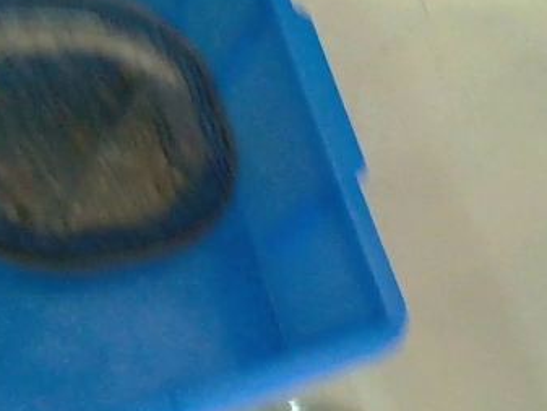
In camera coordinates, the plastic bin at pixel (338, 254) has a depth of 0.290 m.
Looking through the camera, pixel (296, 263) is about 0.320 m away.
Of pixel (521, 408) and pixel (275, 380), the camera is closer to pixel (275, 380).
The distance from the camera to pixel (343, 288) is 0.289 m.
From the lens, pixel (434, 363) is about 0.379 m away.
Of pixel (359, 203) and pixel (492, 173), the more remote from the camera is pixel (492, 173).
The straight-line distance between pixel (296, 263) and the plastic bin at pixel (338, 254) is 0.036 m.
